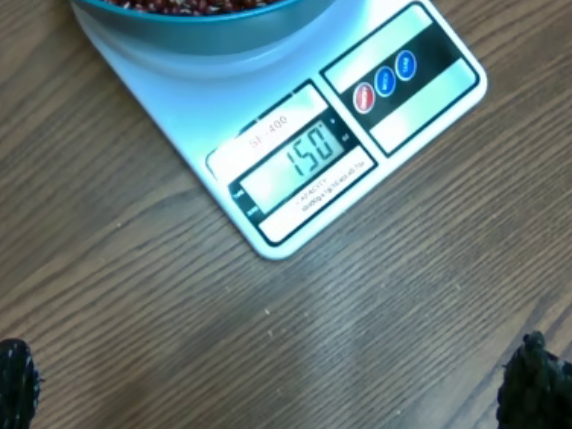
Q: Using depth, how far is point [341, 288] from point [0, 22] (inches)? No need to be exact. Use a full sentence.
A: The estimated distance from point [0, 22] to point [341, 288] is 9 in.
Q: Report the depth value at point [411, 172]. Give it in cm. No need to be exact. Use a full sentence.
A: The estimated depth of point [411, 172] from the camera is 26 cm.
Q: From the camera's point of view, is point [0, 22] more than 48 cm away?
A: No
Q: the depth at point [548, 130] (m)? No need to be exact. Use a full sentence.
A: The camera sees point [548, 130] at a depth of 0.27 m.
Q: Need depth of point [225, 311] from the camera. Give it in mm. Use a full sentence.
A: From the lens, point [225, 311] is about 248 mm away.
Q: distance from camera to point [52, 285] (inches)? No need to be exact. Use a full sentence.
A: The distance from the camera to point [52, 285] is 10 in.
